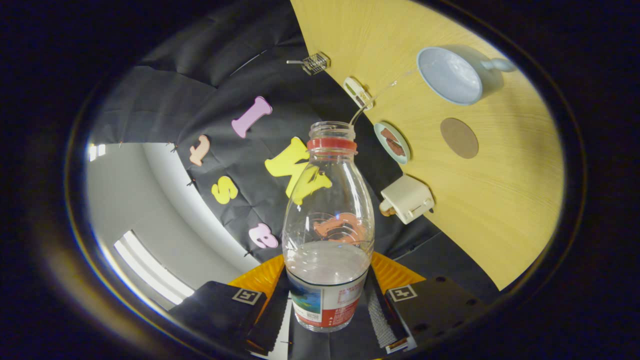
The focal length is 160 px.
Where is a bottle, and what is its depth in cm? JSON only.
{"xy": [327, 228], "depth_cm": 8.7}
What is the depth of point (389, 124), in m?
0.496
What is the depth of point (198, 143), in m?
0.968
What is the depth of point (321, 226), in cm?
8.7
